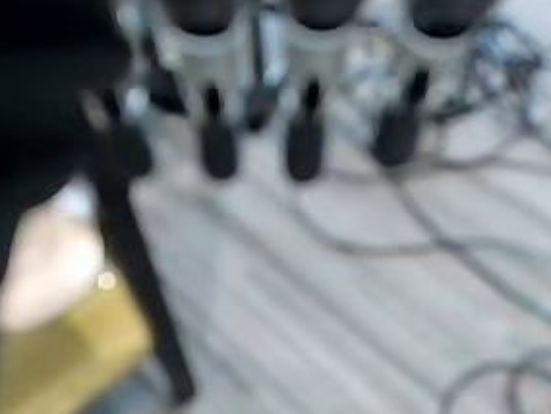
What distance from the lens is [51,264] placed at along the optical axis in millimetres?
371

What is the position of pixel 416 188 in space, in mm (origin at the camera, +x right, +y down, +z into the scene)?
(202, -25, 874)

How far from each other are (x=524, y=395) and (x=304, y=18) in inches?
25.53

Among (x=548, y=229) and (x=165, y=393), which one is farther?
(x=548, y=229)

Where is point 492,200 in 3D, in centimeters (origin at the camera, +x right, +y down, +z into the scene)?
(30.3, -0.8, 85.6)

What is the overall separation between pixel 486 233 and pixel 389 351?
230mm

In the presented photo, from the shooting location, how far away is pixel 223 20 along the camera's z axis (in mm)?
132

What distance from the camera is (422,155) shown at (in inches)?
36.04

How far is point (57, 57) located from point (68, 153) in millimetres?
12

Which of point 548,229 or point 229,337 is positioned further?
point 548,229

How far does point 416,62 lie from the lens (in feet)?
0.426

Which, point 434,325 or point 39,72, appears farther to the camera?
point 434,325

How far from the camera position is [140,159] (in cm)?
16.4

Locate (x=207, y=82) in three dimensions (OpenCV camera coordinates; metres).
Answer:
(-0.016, -0.029, 0.147)

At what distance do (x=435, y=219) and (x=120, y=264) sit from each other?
1.694ft

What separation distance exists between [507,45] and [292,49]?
3.362ft

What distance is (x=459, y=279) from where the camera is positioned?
0.771m

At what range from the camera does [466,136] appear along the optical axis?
3.078 feet

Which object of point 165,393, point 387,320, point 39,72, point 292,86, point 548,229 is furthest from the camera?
point 548,229

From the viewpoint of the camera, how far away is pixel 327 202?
2.825ft

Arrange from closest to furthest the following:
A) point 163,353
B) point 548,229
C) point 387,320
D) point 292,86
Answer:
point 292,86
point 163,353
point 387,320
point 548,229

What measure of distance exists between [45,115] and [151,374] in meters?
0.669

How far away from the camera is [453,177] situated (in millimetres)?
887
